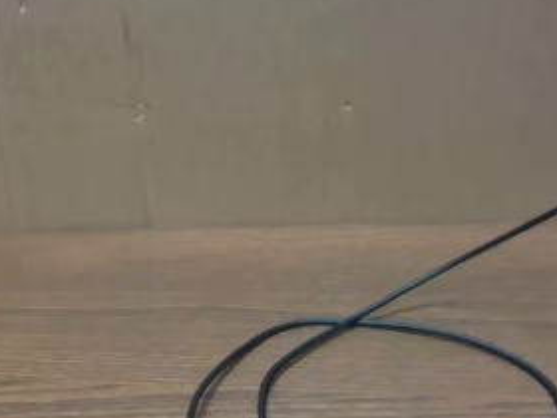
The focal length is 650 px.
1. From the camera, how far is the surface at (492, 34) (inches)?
23
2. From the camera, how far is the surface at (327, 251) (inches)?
23
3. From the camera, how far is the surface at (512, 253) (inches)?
23
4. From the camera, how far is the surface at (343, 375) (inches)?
17
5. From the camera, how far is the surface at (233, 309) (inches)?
20
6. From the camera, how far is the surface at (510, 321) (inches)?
19
